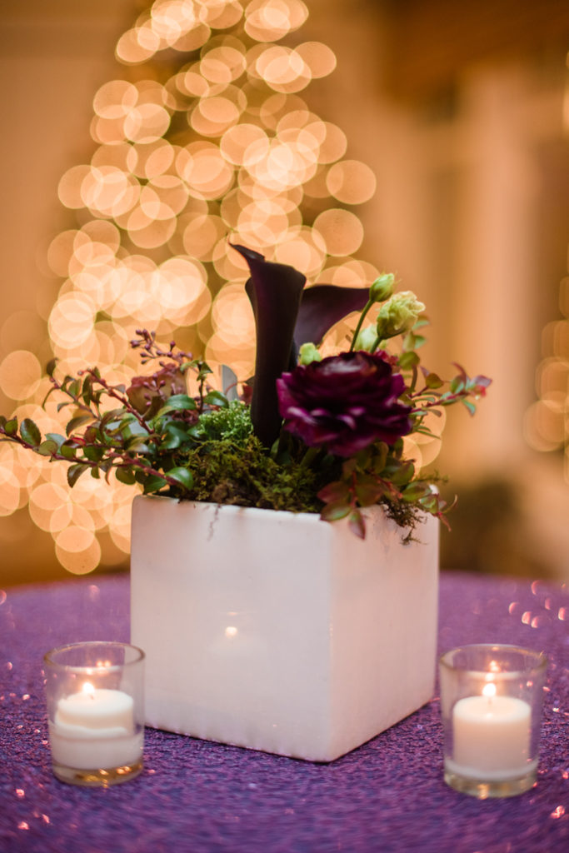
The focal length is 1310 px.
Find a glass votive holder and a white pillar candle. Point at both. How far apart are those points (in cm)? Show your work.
Glass votive holder: pixel (491, 718), depth ≈ 65.7 cm
White pillar candle: pixel (491, 736), depth ≈ 65.4 cm
Difference across the image ≈ 0.8 cm
Depth difference = 65.7 − 65.4 = 0.3 cm
Distance = √(difference across the image² + depth difference²) = √(0.8² + 0.3²) = 0.9 cm
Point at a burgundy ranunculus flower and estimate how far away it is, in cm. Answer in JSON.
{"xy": [345, 402], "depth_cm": 68.0}
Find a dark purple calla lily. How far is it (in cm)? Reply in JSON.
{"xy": [286, 327], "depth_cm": 73.6}
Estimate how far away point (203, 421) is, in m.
0.781
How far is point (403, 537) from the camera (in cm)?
77.6
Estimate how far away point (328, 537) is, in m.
0.701
